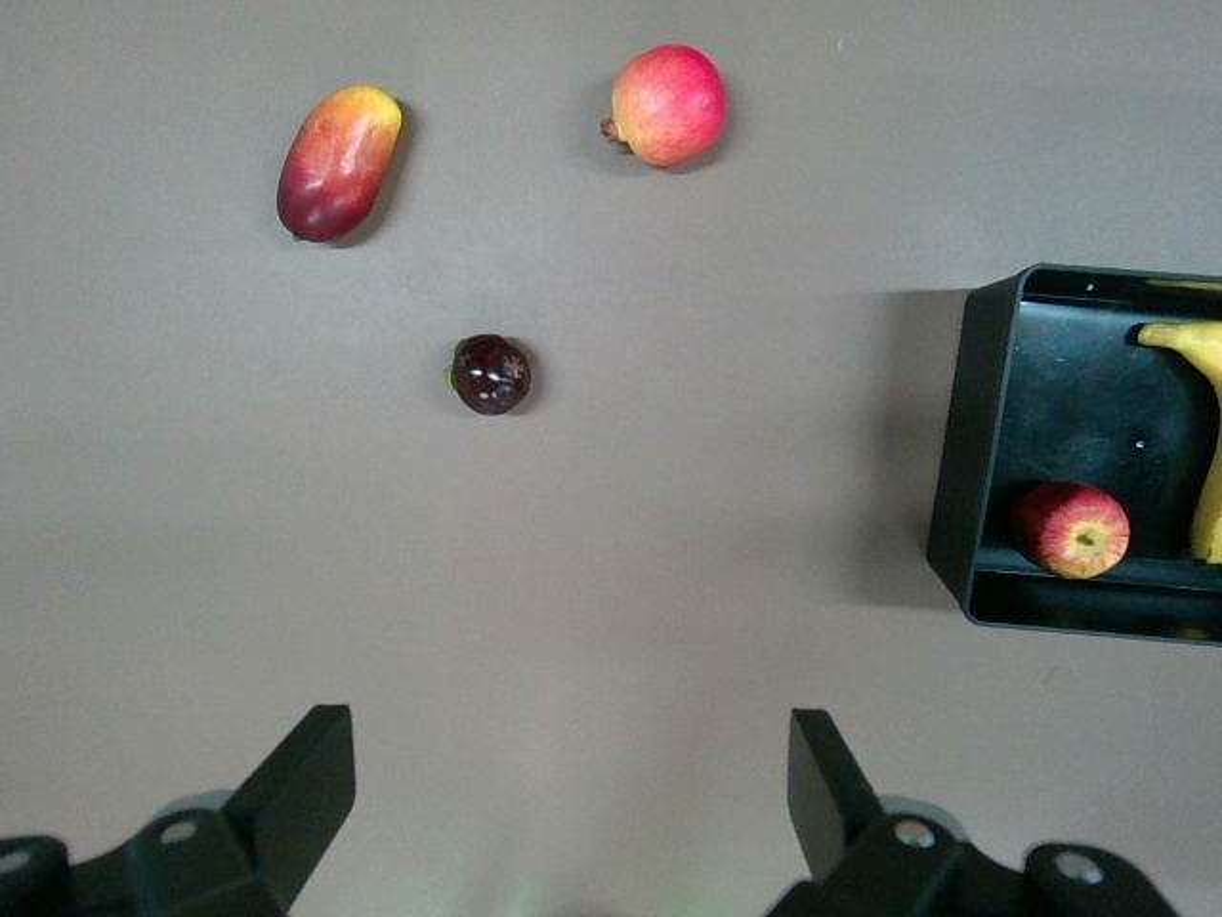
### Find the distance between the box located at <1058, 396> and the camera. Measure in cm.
About 57 centimeters.

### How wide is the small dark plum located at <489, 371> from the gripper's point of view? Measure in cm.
About 6 centimeters.

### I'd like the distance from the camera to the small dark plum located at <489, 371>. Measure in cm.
About 54 centimeters.

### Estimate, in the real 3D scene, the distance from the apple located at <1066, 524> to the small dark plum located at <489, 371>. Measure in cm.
About 43 centimeters.

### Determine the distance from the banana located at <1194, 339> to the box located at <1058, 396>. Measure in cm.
About 9 centimeters.

